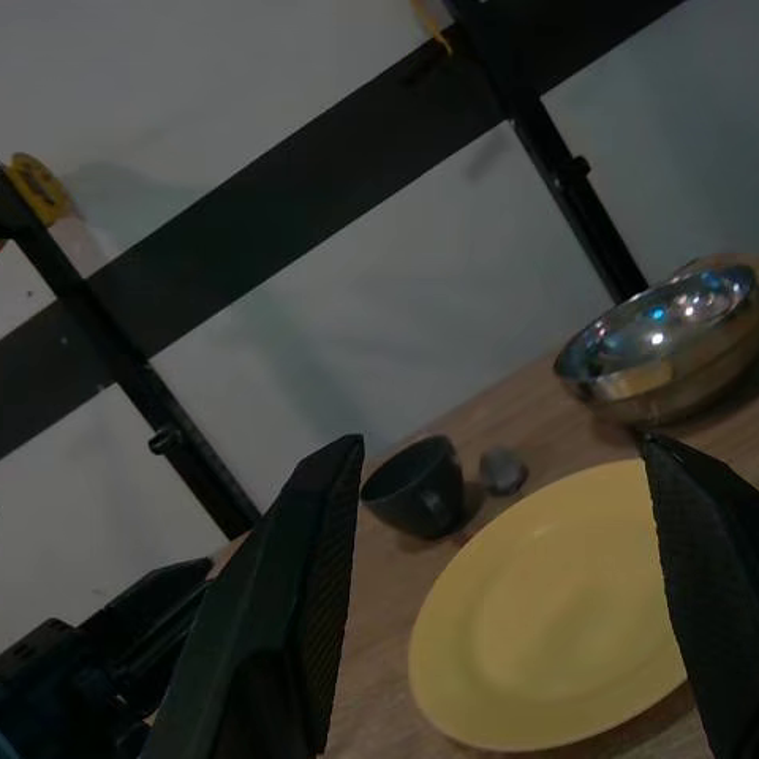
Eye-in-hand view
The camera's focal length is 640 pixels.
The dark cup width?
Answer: Best guess: 8.1 cm.
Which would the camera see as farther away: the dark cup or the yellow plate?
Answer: The dark cup sits farther back.
